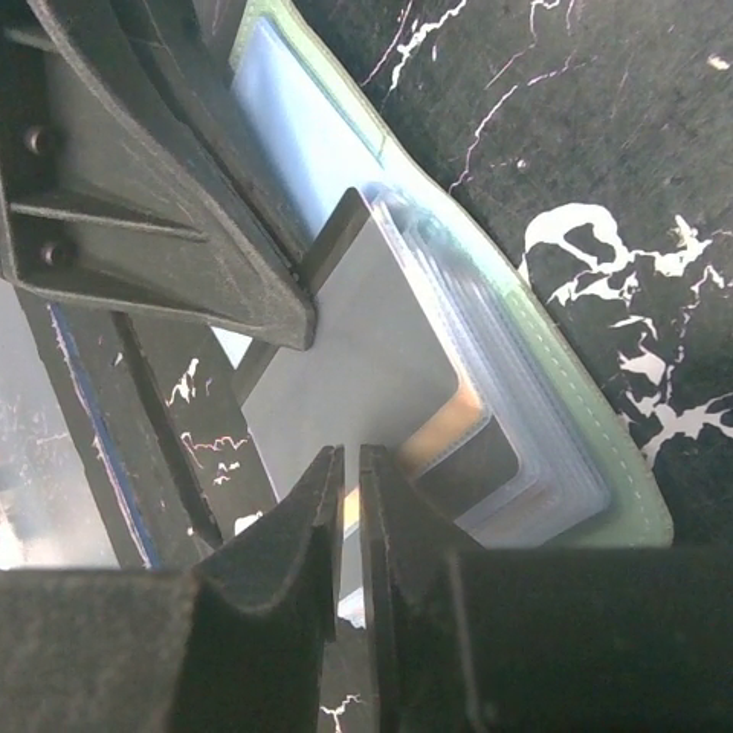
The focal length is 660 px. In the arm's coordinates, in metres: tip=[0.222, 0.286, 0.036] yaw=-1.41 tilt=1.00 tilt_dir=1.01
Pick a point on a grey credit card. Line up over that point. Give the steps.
Grey credit card: pixel (370, 351)
Going straight down, the gripper lands at: (435, 428)
Error right in the image ≈ -0.001 m
Error up in the image ≈ 0.023 m
Image right, in the arm's axes = (cos(yaw), sin(yaw)) = (cos(-1.41), sin(-1.41)) = (0.160, -0.987)
Image up, in the arm's axes = (-sin(yaw), cos(yaw)) = (0.987, 0.160)
Move = error right × image right + error up × image up = -0.001 × (0.160, -0.987) + 0.023 × (0.987, 0.160) = (0.023, 0.005) m
Goal = tip + move = (0.222, 0.286) + (0.023, 0.005) = (0.245, 0.291) m
Distance to move = √(0.023² + 0.005²) = 0.024 m
Lined up before moving (within 0.02 m)? 0.024 ≥ 0.02, so no
